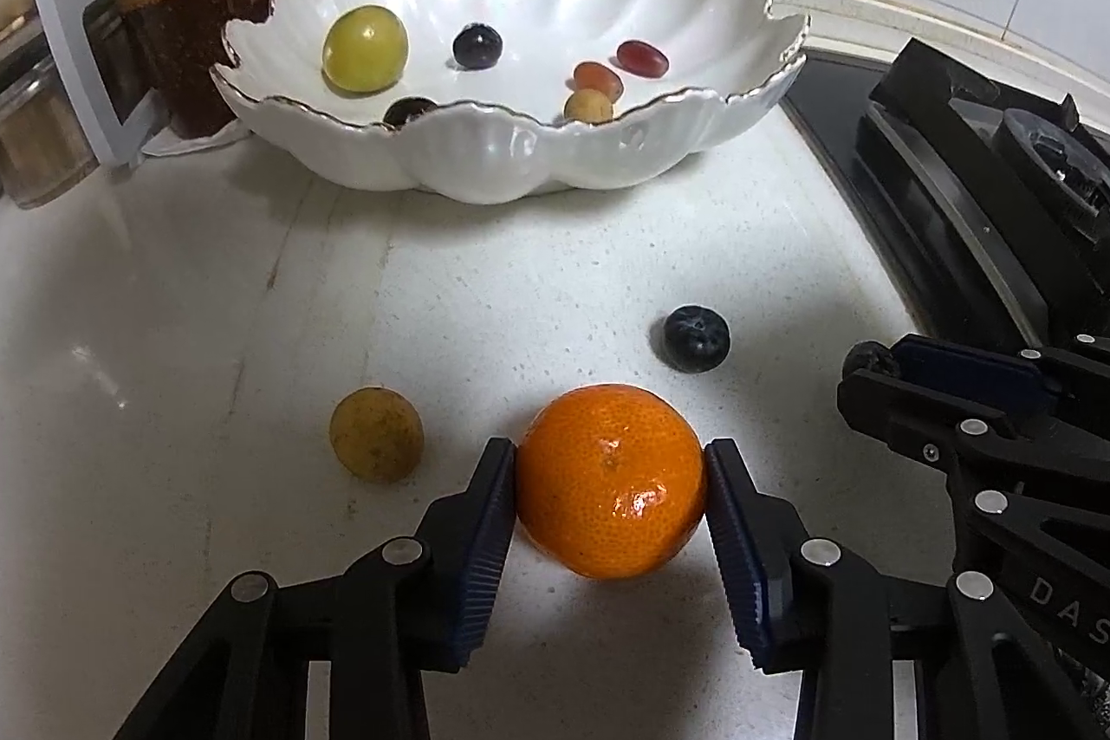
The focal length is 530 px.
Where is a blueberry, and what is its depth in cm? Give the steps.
Pixel: (697, 339)
Endpoints: (657, 339), (730, 339)
Size in pixels = 730 - 657 = 73 px
Actual size ~ 2.4 cm
Distance = focal length * actual size / size in pixels = 530 * 2.4 / 73 = 17.4 cm
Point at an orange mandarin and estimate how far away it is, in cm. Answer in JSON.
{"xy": [610, 479], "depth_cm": 10.4}
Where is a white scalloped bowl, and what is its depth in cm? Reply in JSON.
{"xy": [530, 152], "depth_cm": 15.1}
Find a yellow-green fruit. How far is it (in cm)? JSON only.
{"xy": [363, 48], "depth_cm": 22.7}
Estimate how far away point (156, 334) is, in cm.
15.8
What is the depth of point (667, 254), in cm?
20.4
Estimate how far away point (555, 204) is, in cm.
21.7
